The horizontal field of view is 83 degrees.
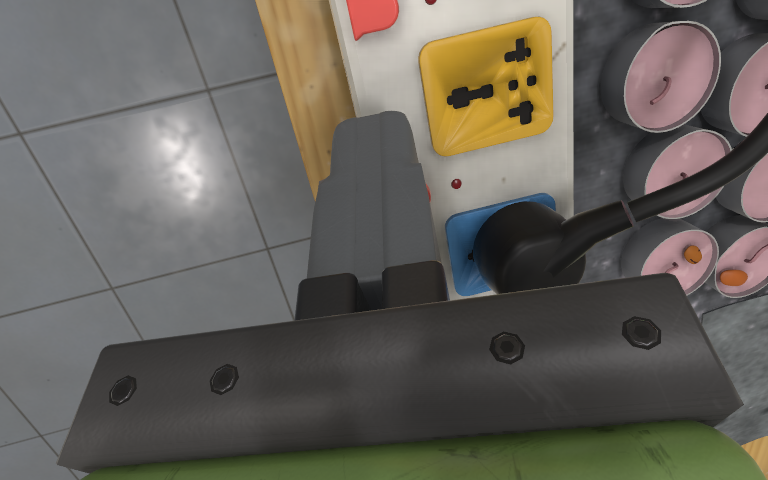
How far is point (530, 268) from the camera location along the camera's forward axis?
14.2cm

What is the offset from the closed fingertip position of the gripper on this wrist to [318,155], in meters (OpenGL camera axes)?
(-0.025, 0.011, -0.040)

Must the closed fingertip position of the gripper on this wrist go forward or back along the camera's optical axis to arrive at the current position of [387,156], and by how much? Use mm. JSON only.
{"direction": "back", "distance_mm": 28}

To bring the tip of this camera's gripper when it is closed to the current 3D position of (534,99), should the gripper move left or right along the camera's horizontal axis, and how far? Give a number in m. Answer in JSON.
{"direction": "right", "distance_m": 0.048}

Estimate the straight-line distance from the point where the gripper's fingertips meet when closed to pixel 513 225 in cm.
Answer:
4.9

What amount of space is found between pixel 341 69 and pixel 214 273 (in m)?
0.94

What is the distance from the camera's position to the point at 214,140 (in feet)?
2.88

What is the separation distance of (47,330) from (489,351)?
123.6 cm

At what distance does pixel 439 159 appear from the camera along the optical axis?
14.7 centimetres

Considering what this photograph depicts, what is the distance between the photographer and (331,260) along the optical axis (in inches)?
3.40

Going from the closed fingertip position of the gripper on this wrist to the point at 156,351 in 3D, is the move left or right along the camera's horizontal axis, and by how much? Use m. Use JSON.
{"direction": "left", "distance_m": 0.039}

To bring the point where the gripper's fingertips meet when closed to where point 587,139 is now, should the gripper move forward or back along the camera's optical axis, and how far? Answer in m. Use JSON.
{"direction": "forward", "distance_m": 0.054}

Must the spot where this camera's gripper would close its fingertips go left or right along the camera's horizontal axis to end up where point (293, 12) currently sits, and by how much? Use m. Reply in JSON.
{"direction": "left", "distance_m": 0.030}

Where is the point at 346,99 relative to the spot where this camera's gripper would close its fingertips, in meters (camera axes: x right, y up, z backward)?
(-0.014, 0.030, -0.032)

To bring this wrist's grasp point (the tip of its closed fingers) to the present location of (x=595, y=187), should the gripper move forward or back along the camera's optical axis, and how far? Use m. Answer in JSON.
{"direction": "forward", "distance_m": 0.065}

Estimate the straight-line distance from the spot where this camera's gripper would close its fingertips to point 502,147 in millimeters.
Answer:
45

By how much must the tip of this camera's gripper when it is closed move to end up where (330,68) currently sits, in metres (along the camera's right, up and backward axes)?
(-0.019, 0.039, -0.027)

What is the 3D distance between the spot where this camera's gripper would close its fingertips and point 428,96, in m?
0.03

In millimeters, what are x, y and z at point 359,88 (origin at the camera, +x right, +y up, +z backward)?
(-8, 46, -134)
